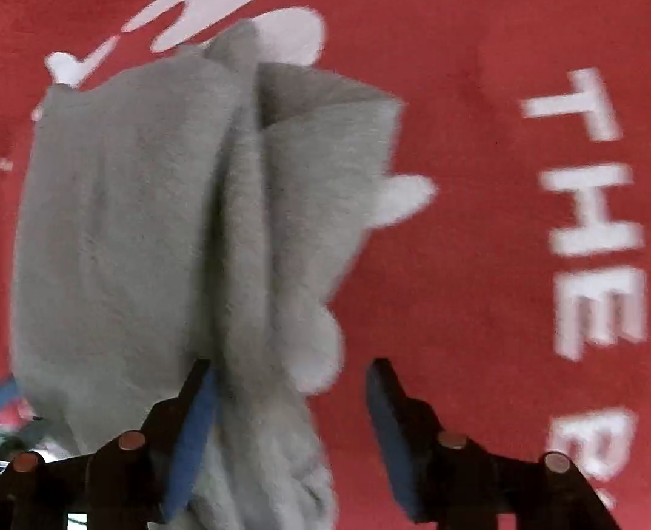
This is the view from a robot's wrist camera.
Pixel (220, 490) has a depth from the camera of 12.0 cm.
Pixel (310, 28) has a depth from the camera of 17.2 cm.
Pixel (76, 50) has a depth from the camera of 28.5 cm.
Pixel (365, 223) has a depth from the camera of 14.5 cm.
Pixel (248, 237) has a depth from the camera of 12.7 cm.
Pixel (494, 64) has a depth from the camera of 13.5 cm.
